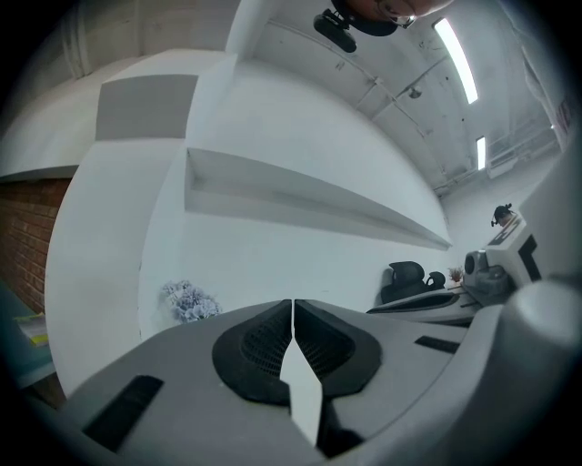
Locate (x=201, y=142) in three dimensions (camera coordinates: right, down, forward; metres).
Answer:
(-0.285, -0.286, 0.342)

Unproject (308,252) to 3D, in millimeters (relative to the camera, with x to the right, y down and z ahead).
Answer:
(73, 86, 580)

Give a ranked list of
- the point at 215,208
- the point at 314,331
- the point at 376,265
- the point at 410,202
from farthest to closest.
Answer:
1. the point at 410,202
2. the point at 376,265
3. the point at 215,208
4. the point at 314,331

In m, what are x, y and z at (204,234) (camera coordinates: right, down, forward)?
(-0.301, 0.006, 0.426)

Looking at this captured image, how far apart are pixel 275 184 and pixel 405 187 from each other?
4.132 feet

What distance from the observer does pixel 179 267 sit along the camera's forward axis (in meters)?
0.363

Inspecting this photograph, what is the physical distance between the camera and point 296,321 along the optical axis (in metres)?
0.098

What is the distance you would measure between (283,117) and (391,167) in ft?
3.475

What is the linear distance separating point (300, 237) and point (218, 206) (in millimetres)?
352

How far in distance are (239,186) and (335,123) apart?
32.22 inches

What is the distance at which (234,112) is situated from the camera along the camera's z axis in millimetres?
434

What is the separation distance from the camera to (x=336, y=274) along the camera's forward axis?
60.7 centimetres

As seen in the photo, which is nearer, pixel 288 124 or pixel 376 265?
pixel 288 124

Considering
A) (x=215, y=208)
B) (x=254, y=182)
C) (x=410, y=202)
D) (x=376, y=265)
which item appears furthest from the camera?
(x=410, y=202)

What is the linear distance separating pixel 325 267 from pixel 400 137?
7.860 feet

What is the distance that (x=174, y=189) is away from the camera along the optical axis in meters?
0.308

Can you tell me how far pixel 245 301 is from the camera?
0.422 metres

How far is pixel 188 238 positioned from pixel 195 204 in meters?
0.131

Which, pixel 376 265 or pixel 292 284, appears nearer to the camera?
pixel 292 284

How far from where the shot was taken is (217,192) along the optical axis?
487 mm

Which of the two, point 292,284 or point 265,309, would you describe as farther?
point 292,284

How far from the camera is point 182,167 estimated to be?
33.0 centimetres

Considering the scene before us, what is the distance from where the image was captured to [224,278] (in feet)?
1.364
